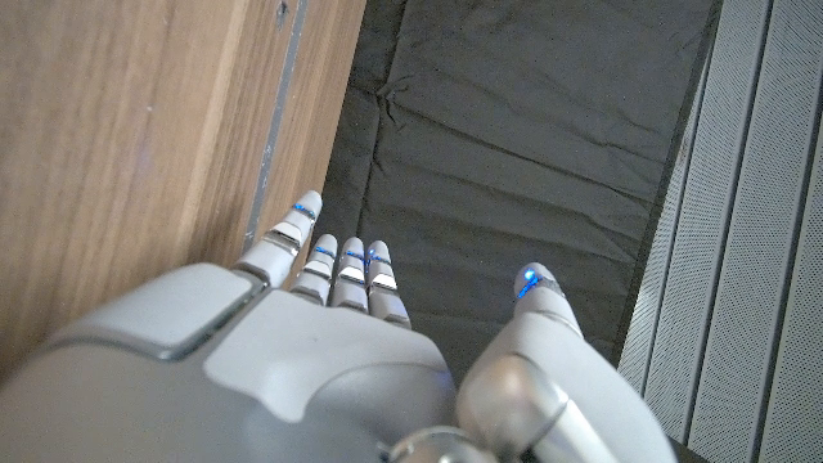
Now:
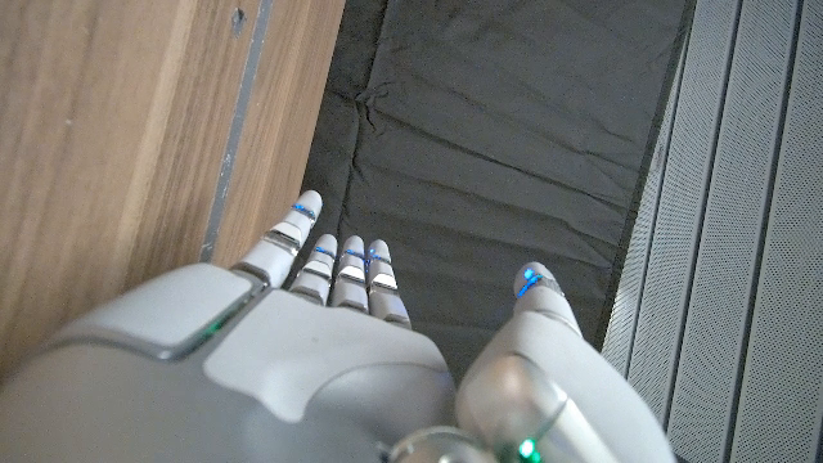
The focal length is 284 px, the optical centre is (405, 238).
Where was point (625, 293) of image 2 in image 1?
[647, 290]
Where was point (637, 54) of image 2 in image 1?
[663, 42]
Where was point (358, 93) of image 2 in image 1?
[378, 87]
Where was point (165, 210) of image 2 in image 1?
[218, 197]
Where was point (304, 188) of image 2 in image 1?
[326, 183]
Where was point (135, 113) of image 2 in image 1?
[199, 102]
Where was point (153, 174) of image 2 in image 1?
[210, 162]
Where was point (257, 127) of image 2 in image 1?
[292, 120]
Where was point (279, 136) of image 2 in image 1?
[309, 130]
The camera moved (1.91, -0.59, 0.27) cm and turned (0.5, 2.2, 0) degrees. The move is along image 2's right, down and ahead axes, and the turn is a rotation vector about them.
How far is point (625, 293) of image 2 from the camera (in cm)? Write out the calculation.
Match in image 1: (647, 290)
Lens distortion: small
Corrected for the turn = (647, 290) rotated by (-0.5, -2.2, 0) degrees = (629, 291)
Parallax in x = 629 - 625 = 4 px, too small to triangulate
Depth ≈ 149.6 cm
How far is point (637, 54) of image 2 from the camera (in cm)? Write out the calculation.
Match in image 1: (663, 42)
Lens distortion: small, but non-square pixels can throw off triangulation
Depth ≈ 73.4 cm
